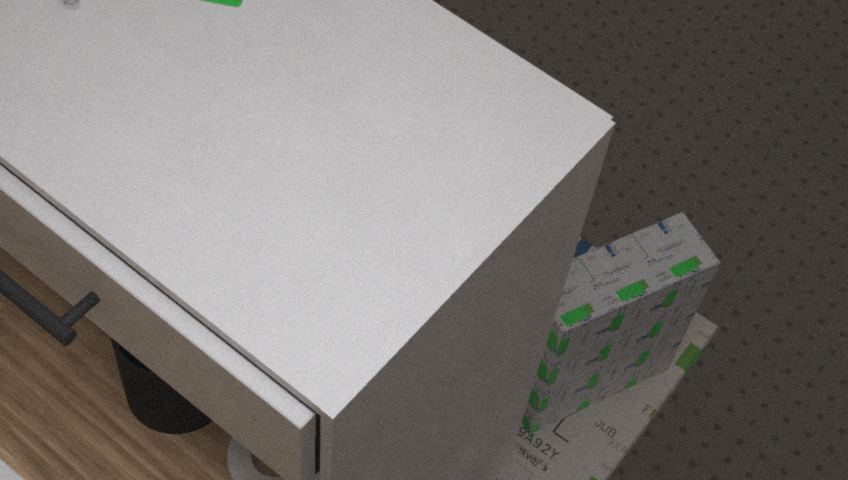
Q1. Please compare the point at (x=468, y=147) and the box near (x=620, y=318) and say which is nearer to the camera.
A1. The point at (x=468, y=147).

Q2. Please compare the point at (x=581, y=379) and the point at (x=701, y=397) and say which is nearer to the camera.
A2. The point at (x=581, y=379).

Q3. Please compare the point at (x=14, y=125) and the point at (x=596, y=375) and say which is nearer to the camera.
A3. The point at (x=14, y=125).

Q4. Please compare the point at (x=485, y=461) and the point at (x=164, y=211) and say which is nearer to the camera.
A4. The point at (x=164, y=211).

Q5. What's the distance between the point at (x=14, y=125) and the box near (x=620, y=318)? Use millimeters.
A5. 567 mm.

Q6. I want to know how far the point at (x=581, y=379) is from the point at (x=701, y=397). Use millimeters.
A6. 831 mm.

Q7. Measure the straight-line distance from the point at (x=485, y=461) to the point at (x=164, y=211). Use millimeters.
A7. 489 mm.

